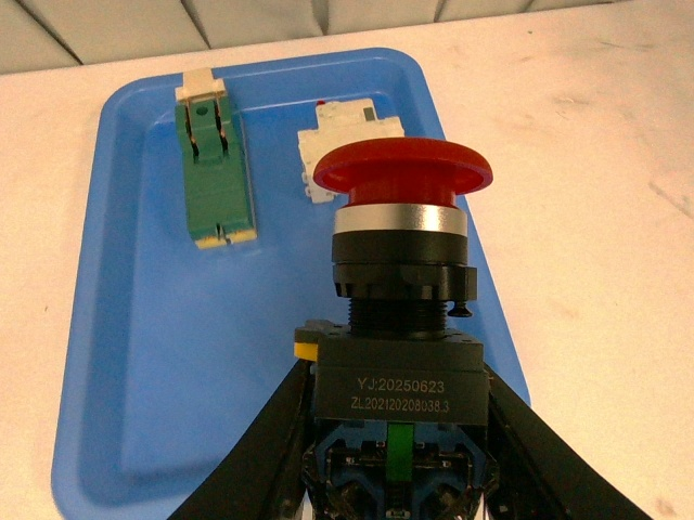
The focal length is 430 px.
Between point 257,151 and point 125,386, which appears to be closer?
point 125,386

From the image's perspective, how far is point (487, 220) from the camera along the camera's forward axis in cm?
32.7

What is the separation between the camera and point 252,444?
0.223 ft

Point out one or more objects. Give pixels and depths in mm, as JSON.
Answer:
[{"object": "tray", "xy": [142, 359], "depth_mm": 281}, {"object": "button", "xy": [401, 217], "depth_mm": 81}]

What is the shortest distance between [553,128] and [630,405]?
228mm

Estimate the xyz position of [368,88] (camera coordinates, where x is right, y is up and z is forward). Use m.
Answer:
(0.019, 0.155, 0.375)

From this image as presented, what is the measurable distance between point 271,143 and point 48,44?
0.222m

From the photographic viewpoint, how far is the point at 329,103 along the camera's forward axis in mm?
331

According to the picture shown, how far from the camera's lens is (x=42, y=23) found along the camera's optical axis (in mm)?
358

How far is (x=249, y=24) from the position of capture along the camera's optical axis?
1.275ft

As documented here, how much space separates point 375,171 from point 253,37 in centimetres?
38.8

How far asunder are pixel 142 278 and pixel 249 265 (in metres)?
0.077

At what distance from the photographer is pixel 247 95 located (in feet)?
1.204

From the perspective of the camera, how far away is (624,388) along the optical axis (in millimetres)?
270

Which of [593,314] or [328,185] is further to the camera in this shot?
[593,314]

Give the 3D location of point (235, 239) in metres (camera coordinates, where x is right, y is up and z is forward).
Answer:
(-0.080, 0.019, 0.313)

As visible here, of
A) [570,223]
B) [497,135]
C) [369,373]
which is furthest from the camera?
[497,135]

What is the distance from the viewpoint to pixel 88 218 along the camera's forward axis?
0.293 meters
